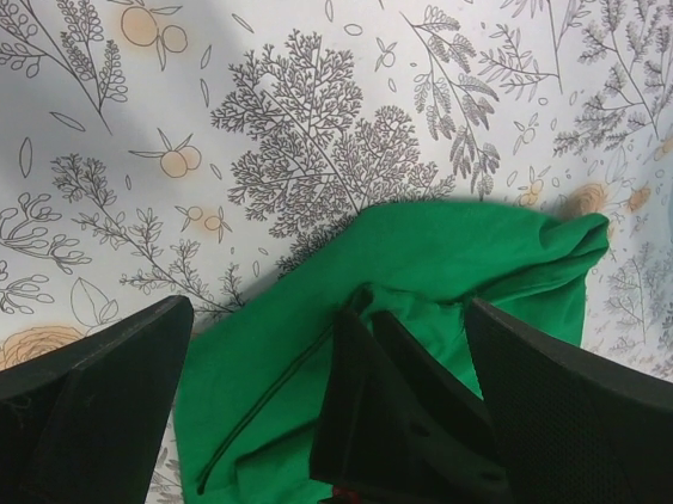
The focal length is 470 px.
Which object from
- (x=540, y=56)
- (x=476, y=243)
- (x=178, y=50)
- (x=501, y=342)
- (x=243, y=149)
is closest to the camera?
(x=501, y=342)

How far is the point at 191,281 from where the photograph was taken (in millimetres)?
205

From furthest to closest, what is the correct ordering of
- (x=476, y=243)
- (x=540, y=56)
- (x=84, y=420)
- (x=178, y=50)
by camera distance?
1. (x=476, y=243)
2. (x=540, y=56)
3. (x=178, y=50)
4. (x=84, y=420)

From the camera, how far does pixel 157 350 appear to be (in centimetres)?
12.2

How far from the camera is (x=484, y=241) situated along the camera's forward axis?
0.25 meters

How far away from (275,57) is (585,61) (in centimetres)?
15.9

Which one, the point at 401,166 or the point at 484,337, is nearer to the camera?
the point at 484,337

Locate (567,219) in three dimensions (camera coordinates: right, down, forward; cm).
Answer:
(14.5, -2.1, 29.6)

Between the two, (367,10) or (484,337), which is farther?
(367,10)

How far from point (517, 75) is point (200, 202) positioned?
0.15 m

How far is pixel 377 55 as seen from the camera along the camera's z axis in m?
0.18

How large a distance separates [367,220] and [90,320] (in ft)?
0.42

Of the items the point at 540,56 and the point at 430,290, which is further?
the point at 430,290

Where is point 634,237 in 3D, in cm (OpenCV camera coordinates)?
(21.7, -1.1, 34.2)

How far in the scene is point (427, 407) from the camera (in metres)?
0.22

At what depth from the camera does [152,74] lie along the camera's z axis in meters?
0.15

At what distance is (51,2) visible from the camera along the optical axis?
13.2 centimetres

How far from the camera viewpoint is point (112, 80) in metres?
0.15

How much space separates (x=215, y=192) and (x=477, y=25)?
12.8cm

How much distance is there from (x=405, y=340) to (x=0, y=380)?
0.19 meters

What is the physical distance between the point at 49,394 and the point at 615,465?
0.09m

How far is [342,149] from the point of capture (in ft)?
0.66

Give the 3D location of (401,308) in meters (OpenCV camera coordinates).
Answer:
(0.035, 0.031, 0.259)
